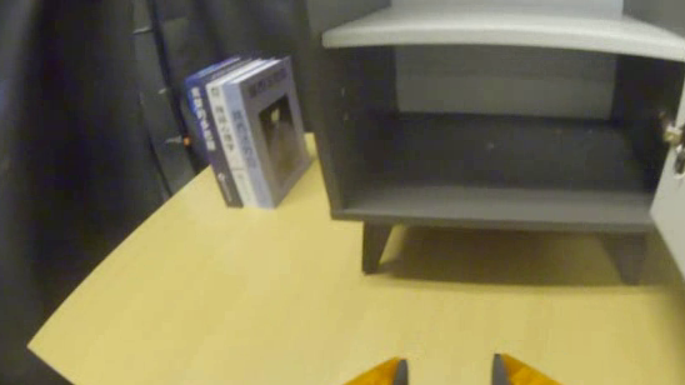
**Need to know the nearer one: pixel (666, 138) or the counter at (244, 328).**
pixel (666, 138)

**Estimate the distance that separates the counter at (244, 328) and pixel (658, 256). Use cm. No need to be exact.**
52 centimeters

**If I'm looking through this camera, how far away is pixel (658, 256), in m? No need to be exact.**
0.39 meters

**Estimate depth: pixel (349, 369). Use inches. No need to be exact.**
15 inches

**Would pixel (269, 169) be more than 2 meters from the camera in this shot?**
no

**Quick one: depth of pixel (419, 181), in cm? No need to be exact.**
45 centimeters

